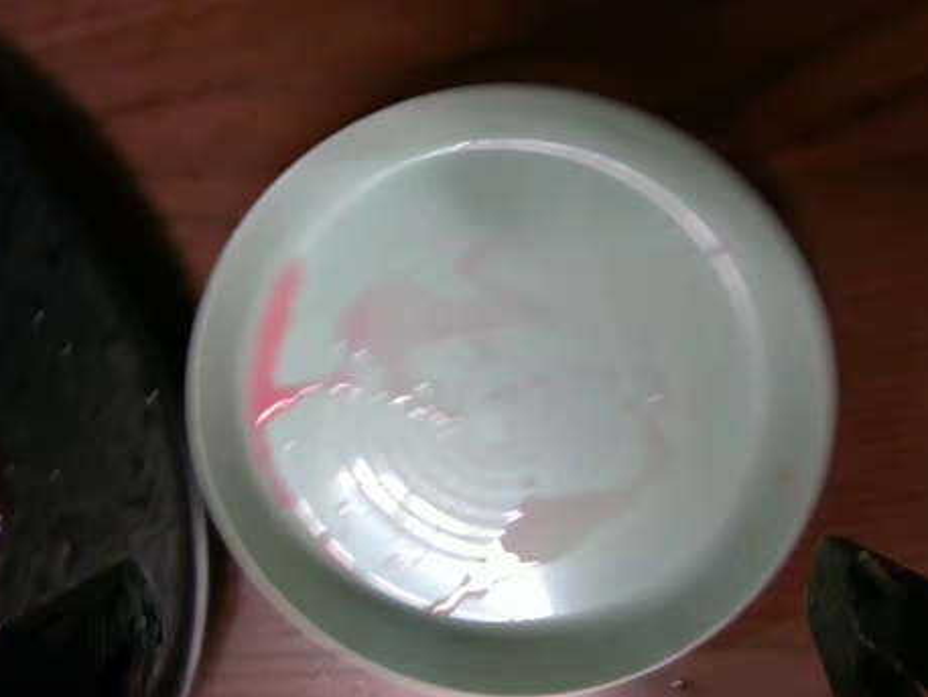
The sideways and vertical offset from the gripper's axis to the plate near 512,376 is 1.5 cm right and 2.3 cm down.
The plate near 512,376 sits 21.5 cm from the camera.
